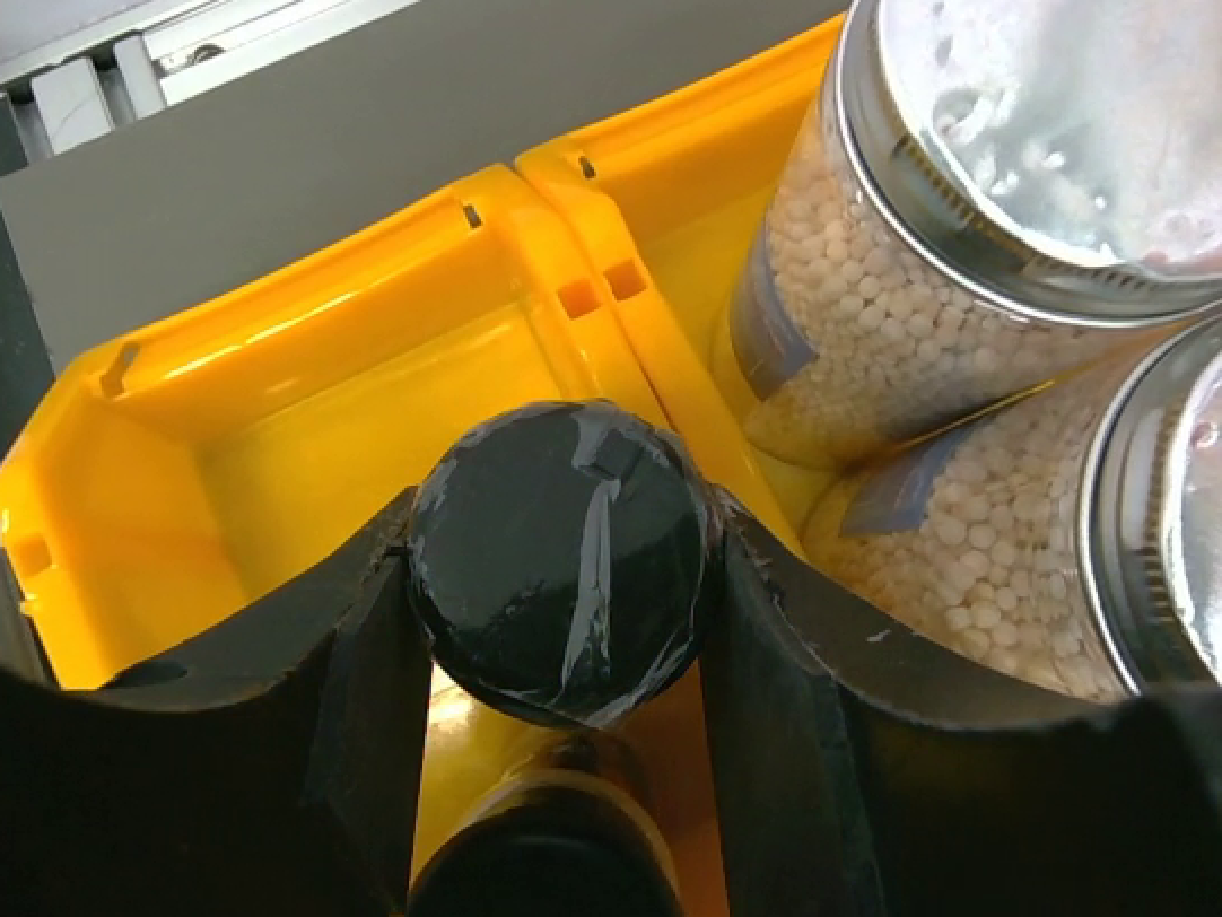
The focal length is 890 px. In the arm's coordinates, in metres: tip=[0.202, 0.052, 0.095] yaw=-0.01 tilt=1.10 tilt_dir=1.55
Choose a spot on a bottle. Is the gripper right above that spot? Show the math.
Bottle: pixel (561, 563)
Spot straight below the gripper: (565, 507)
Error right in the image ≈ -0.001 m
Error up in the image ≈ -0.011 m
Image right, in the arm's axes = (cos(yaw), sin(yaw)) = (cos(-0.01), sin(-0.01)) = (1.000, -0.010)
Image up, in the arm's axes = (-sin(yaw), cos(yaw)) = (0.010, 1.000)
Move = error right × image right + error up × image up = -0.001 × (1.000, -0.010) + (-0.011) × (0.010, 1.000) = (-0.001, -0.011) m
Goal = tip + move = (0.202, 0.052) + (-0.001, -0.011) = (0.201, 0.041) m
Distance to move = √((-0.001)² + (-0.011)²) = 0.011 m
Lined up (within 0.02 m)? 0.011 < 0.02, so yes
